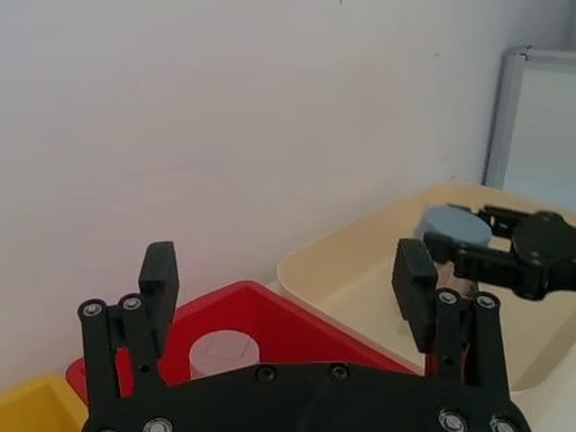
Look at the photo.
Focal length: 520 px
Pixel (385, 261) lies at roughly 28in from the camera.
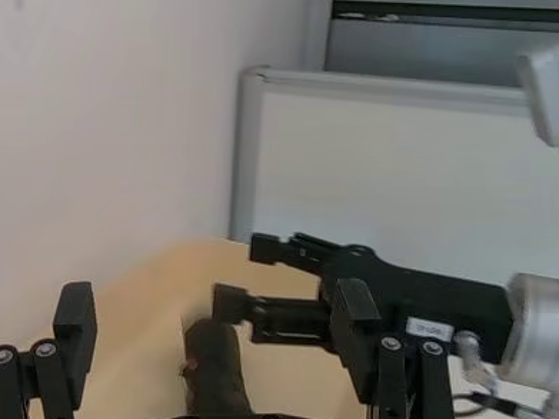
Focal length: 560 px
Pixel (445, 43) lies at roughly 44in from the camera.
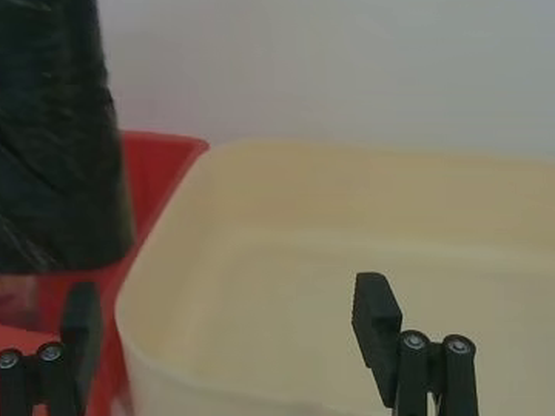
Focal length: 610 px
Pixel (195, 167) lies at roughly 16in from the camera.
